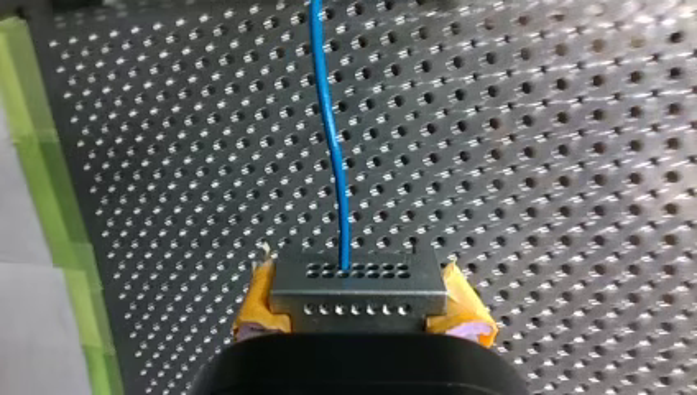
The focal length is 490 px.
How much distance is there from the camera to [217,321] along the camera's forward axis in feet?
1.41

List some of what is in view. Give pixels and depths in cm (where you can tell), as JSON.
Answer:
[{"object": "perforated worktop", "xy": [533, 165], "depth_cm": 31.6}, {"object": "blue cable", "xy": [334, 148]}, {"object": "connector", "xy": [357, 285], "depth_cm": 12.6}]

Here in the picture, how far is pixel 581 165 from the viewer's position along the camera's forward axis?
0.31 metres

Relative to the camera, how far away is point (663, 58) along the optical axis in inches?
11.01

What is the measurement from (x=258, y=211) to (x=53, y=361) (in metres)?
0.31

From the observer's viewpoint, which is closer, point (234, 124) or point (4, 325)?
point (234, 124)

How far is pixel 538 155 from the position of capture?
314mm

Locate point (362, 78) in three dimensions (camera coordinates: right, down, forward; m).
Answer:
(0.008, -0.089, 0.332)

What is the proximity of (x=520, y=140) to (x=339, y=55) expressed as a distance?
0.13 metres

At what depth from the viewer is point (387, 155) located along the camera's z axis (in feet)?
1.12

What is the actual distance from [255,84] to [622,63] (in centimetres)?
23.6

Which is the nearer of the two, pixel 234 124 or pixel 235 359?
pixel 235 359

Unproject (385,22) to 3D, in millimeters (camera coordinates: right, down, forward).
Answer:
(22, -121, 317)

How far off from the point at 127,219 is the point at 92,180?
0.04 m

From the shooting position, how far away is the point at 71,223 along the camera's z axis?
444 millimetres

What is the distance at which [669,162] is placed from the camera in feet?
0.96

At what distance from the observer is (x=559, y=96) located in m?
0.30
